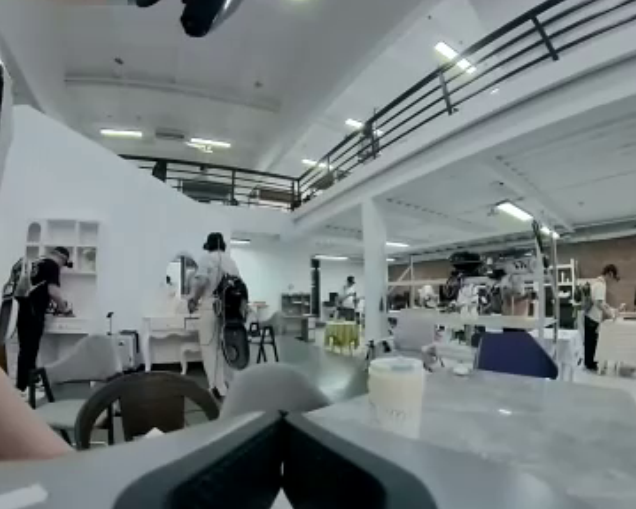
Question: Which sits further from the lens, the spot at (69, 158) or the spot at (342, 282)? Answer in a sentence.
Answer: Given the spot at (342, 282) and the spot at (69, 158), the farther one from the lens is the spot at (342, 282).

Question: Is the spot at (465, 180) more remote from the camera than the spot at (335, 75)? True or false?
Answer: false

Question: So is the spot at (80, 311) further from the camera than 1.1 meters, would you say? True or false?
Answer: true

